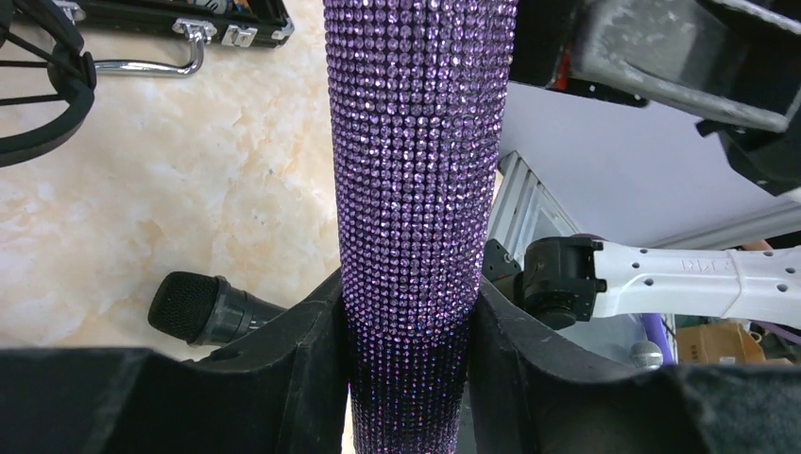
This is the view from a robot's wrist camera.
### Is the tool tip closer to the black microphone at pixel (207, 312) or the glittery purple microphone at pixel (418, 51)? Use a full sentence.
Of the black microphone at pixel (207, 312) and the glittery purple microphone at pixel (418, 51), the one closer to the gripper's fingertips is the glittery purple microphone.

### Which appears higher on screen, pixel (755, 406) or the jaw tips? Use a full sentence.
The jaw tips are higher in the image.

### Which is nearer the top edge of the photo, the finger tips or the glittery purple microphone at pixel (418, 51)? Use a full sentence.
The glittery purple microphone at pixel (418, 51) is nearer the top of the photo than the finger tips.

